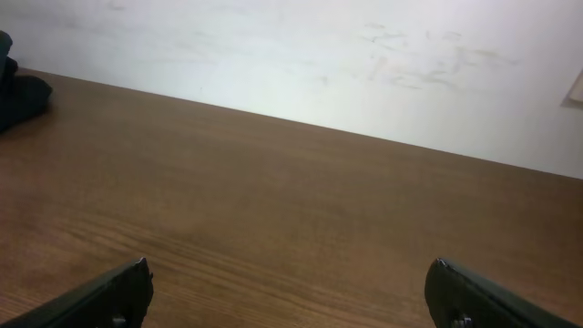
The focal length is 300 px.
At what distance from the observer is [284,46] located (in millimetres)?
581

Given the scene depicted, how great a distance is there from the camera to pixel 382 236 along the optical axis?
1.205 feet

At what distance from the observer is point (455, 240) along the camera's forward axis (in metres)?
0.374

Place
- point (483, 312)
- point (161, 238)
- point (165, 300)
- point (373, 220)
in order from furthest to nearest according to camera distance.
1. point (373, 220)
2. point (161, 238)
3. point (165, 300)
4. point (483, 312)

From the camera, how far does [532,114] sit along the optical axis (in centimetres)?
54.4

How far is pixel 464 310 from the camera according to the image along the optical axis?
7.6 centimetres

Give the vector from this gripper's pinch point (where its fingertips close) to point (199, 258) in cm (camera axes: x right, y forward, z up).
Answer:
(-9.3, 21.3, -6.5)

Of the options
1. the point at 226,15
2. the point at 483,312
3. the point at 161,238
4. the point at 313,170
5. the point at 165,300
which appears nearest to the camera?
the point at 483,312

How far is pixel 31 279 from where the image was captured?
0.266 meters

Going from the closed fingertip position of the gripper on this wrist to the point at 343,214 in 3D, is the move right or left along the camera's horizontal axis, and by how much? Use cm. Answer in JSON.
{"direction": "right", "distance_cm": 7.4}

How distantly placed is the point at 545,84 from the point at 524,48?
0.078 metres

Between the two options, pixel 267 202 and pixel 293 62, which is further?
pixel 293 62

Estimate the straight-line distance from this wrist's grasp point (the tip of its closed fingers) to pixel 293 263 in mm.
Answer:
232

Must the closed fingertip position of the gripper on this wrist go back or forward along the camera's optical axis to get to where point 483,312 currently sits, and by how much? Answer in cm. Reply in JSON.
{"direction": "back", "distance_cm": 2.6}

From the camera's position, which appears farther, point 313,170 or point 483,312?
point 313,170

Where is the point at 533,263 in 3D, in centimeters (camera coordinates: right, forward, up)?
(29.7, 35.5, -12.3)

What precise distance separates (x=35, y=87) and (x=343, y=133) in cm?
59.9

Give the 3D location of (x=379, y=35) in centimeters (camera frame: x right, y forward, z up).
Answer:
(16.5, 53.7, 23.2)

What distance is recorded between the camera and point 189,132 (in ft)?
1.787

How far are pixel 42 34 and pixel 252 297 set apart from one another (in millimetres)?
801

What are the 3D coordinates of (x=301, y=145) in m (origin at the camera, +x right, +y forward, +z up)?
(0.023, 0.552, 0.033)

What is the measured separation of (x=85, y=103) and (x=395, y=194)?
24.61 inches

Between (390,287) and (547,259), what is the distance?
0.744 ft

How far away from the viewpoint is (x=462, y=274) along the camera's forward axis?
0.077 metres

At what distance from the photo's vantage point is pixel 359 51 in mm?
557

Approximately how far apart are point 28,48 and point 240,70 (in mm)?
543

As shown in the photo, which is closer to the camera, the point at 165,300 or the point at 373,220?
the point at 165,300
